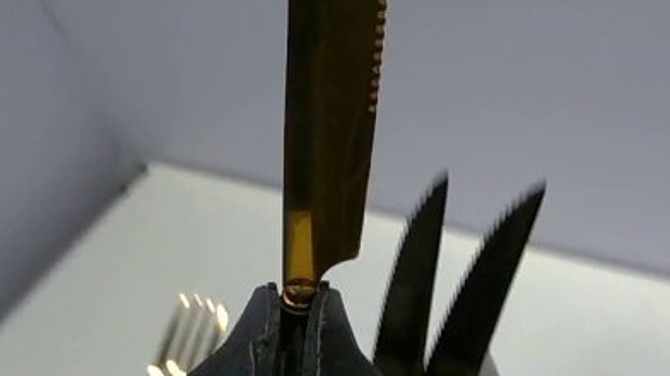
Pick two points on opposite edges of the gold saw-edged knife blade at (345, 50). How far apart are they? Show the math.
Real size ~ 1.6 cm
Edges: (288, 48), (382, 52)
Size in pixels = sqrt((382 - 288)**2 + (52 - 48)**2) = 94 px
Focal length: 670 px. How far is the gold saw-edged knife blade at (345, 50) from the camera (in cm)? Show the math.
Distance from the camera = focal length * real size / size in pixels = 670 * 1.6 / 94 = 11.4 cm
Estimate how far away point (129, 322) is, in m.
0.477
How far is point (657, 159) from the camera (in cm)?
34.5
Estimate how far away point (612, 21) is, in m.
0.304
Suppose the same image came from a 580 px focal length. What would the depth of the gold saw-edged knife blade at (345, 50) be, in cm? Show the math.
Distance from the camera = focal length * real size / size in pixels = 580 * 1.6 / 94 = 9.9 cm
